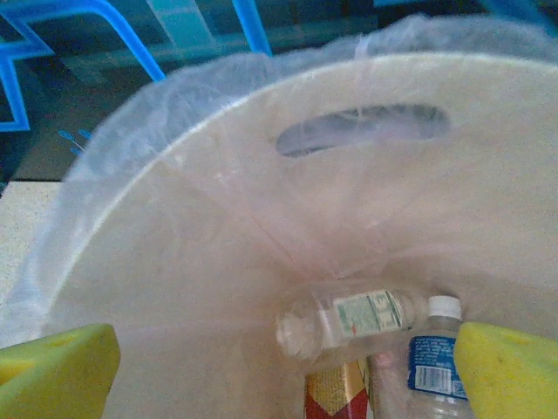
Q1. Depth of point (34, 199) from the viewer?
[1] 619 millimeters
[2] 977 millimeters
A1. [1]

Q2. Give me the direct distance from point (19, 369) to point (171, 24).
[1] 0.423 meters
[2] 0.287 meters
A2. [2]

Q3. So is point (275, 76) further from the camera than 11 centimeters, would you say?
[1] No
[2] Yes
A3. [2]

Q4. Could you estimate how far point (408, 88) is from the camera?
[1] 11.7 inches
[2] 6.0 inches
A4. [2]

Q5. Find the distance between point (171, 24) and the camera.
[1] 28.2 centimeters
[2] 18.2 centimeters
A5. [1]

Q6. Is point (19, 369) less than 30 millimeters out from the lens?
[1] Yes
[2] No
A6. [2]

